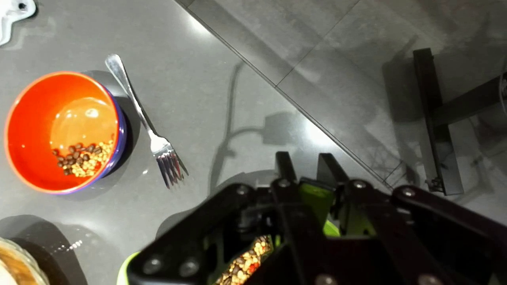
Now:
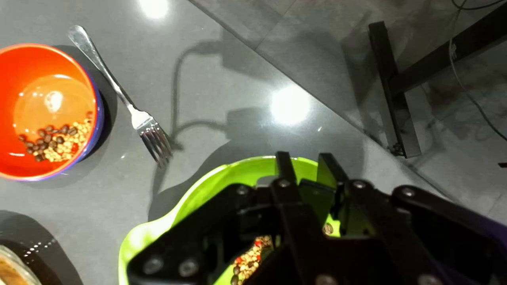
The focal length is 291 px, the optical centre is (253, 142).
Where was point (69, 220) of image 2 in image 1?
[85, 232]
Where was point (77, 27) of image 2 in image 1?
[114, 55]
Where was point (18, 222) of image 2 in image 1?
[43, 228]
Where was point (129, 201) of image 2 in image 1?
[140, 221]
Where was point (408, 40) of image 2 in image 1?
[457, 68]
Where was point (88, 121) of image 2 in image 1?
[112, 142]
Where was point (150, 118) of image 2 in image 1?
[168, 144]
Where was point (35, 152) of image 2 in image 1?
[64, 166]
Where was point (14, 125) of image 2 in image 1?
[50, 142]
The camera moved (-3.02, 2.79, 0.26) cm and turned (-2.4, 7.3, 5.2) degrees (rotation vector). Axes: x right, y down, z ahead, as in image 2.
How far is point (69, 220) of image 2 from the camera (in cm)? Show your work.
Match in image 1: (85, 232)
Lens distortion: small
Without the rotation = (85, 232) rotated by (2.4, -7.3, -5.2) degrees = (44, 243)
Disparity in x = 44 - 69 = -25 px
Pixels from centre = 44 - 253 = -209 px
Depth = (focal length * move right - pixels from centre * move ahead) / disparity = (291 * (-3.02) - (-209) * 0.26) / (-25) = (-878.82 - (-54.34)) / (-25) = -824.48 / (-25) = 33.0 cm
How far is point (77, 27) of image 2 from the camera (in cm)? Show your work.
Match in image 1: (114, 55)
Lens distortion: small
Without the rotation = (114, 55) rotated by (2.4, -7.3, -5.2) degrees = (54, 50)
Disparity in x = 54 - 77 = -23 px
Pixels from centre = 54 - 253 = -199 px
Depth = (focal length * move right - pixels from centre * move ahead) / disparity = (291 * (-3.02) - (-199) * 0.26) / (-23) = (-878.82 - (-51.74)) / (-23) = -827.08 / (-23) = 36.0 cm
